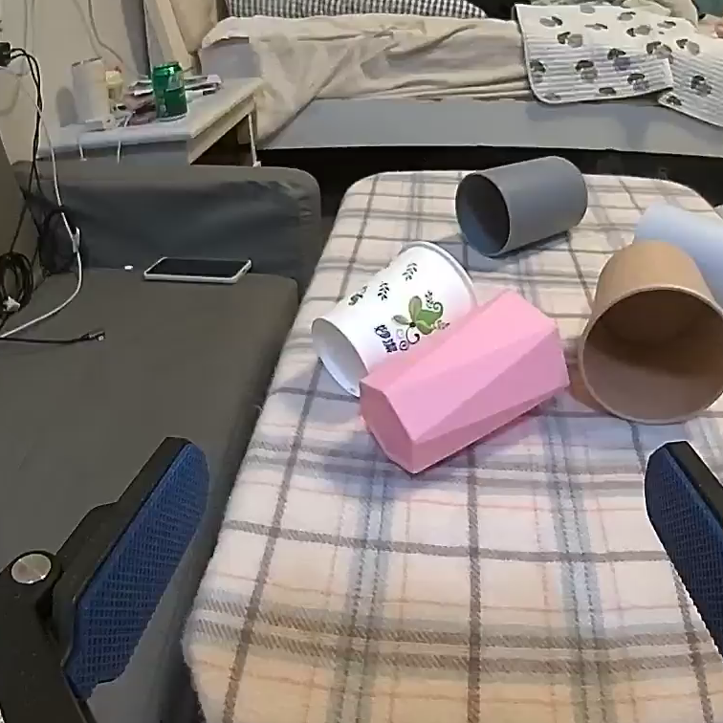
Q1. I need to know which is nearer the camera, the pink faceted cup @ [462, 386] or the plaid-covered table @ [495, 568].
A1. Pretty sure it's the plaid-covered table.

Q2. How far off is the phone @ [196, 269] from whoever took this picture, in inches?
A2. It's about 33.9 in away.

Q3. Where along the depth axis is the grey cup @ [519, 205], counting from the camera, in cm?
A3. It's about 45.5 cm away.

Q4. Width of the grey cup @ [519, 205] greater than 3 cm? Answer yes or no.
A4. Yes

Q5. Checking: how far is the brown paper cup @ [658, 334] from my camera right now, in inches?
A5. I'd estimate 14.4 in.

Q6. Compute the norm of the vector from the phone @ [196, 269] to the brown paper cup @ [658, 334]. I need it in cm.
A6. approx 70.8 cm

